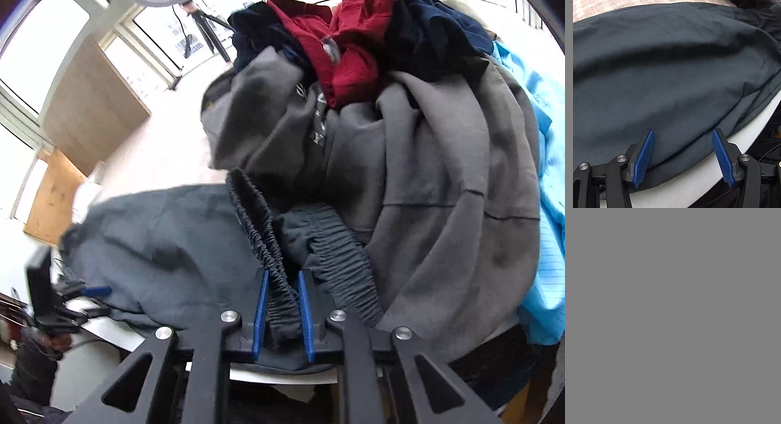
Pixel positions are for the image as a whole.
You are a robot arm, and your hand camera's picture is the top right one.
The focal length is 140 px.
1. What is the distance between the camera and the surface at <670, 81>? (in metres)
0.149 metres
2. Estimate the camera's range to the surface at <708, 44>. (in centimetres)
16.2 centimetres
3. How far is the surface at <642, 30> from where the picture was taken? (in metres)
0.148 metres
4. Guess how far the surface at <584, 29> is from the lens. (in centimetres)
12.7 centimetres
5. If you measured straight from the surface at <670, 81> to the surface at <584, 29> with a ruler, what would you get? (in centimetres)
13.7 centimetres
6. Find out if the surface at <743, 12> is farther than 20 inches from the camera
no
